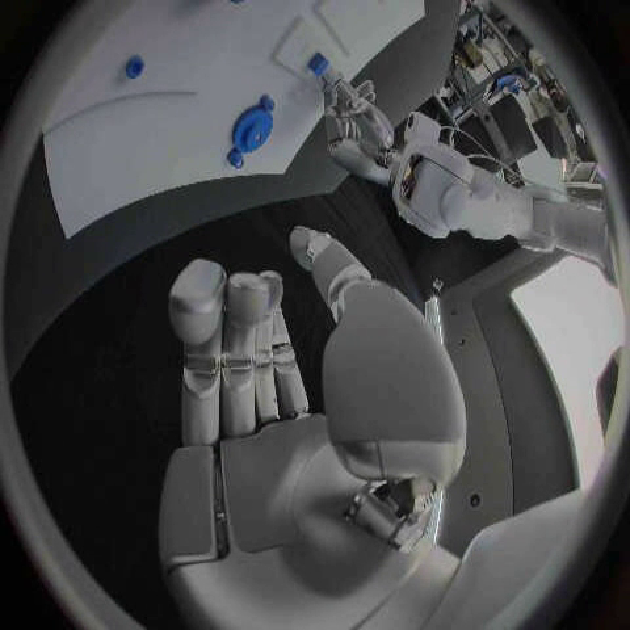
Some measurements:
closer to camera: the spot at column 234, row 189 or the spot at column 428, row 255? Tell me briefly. The spot at column 234, row 189 is in front.
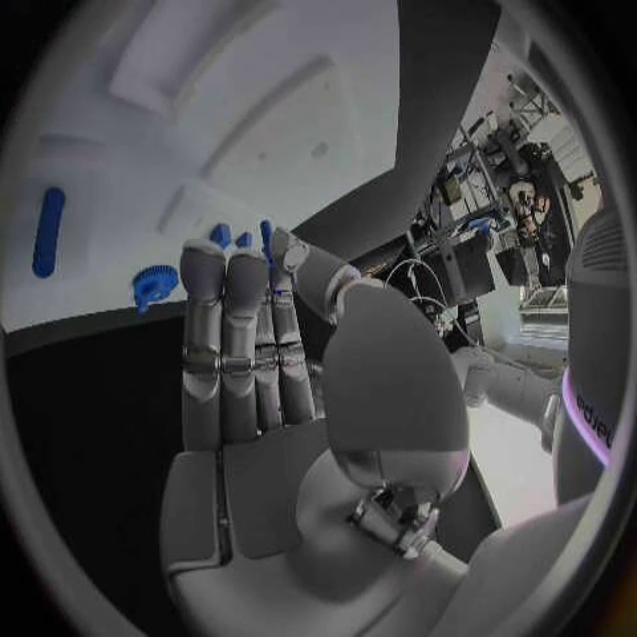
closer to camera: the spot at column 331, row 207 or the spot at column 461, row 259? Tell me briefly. The spot at column 331, row 207 is in front.
